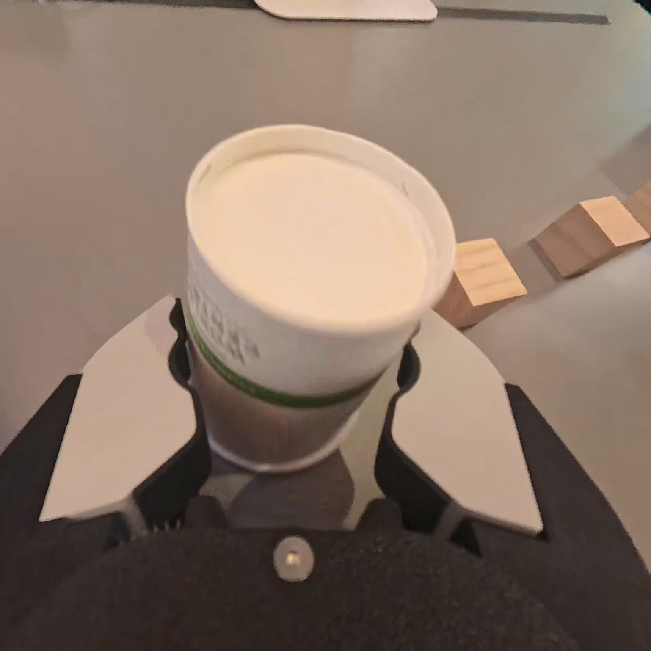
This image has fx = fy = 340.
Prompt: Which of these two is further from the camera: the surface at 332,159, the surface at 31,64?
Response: the surface at 31,64

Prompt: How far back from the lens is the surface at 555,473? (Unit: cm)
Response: around 7.0 centimetres

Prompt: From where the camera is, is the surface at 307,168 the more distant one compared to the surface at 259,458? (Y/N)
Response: N

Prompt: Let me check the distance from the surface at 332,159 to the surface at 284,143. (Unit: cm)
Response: around 1.4 centimetres

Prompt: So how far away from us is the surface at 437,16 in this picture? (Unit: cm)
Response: around 41.2 centimetres

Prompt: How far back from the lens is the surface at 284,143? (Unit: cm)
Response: around 9.0 centimetres

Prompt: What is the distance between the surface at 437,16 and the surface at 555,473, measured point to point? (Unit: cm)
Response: around 52.6 centimetres

